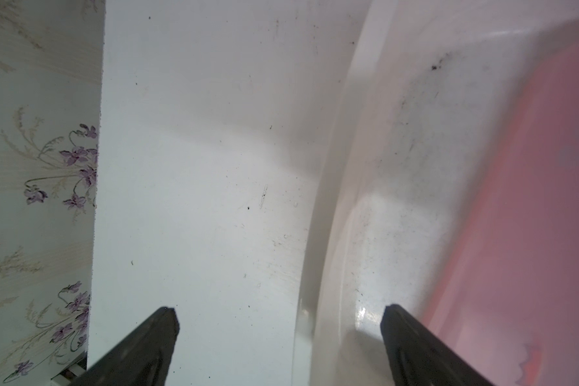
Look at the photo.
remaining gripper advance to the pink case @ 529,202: 5 cm.
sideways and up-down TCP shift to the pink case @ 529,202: 15 cm right, then 3 cm up.
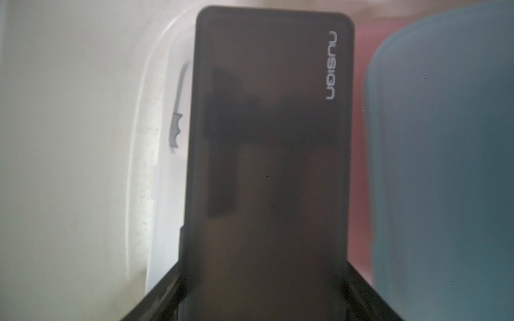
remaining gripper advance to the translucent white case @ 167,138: 8 cm.
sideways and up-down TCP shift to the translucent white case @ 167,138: 8 cm left, then 4 cm up.
